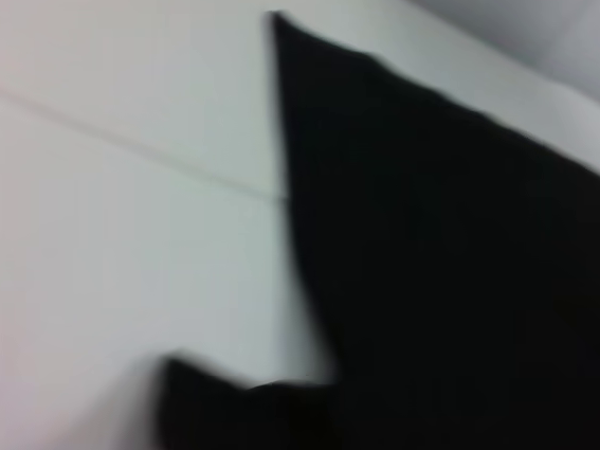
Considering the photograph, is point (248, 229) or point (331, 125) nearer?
point (248, 229)

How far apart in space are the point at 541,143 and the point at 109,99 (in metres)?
0.504

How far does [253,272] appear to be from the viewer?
353 millimetres

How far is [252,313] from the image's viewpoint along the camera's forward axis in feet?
1.085

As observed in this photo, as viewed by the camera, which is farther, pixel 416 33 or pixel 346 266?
pixel 416 33

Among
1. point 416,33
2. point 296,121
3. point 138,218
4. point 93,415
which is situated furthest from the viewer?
point 416,33

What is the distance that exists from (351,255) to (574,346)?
17.8cm

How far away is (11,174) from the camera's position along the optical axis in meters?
0.318

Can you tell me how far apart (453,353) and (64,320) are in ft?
0.721

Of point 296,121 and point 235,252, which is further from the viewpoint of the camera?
point 296,121

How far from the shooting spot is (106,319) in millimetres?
286

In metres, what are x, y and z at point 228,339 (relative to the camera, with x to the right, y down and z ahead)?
(-0.035, 0.055, 0.310)

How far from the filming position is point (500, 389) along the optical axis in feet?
1.235

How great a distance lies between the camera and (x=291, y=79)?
1.753 feet

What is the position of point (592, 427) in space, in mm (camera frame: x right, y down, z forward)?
(177, 123, 396)

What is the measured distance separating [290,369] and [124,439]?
0.092 metres

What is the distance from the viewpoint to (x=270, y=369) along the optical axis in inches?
12.12

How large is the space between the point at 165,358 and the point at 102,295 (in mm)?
42

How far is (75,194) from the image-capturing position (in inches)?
12.97

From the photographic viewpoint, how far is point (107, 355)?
0.893 feet

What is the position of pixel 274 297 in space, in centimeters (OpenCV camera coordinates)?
(-1.4, 3.9, 34.7)

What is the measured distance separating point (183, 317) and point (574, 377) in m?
0.267

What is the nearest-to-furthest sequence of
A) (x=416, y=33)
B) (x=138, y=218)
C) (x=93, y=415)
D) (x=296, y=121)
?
(x=93, y=415) → (x=138, y=218) → (x=296, y=121) → (x=416, y=33)
